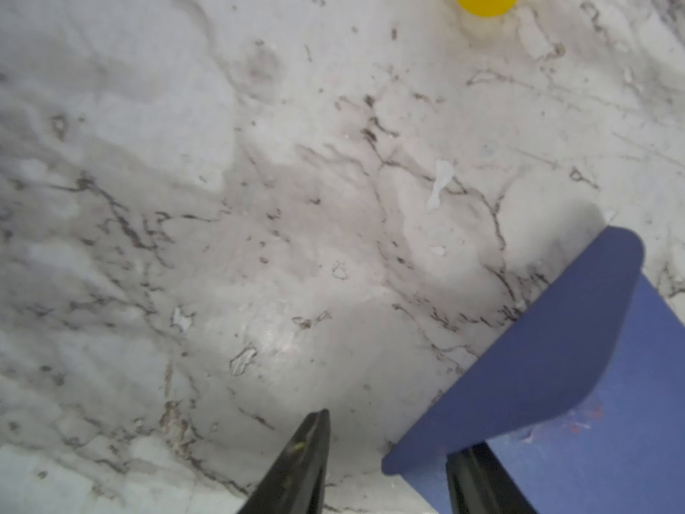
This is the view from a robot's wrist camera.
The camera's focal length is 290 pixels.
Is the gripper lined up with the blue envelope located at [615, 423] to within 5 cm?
Nope
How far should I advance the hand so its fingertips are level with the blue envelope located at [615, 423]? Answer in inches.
0.2
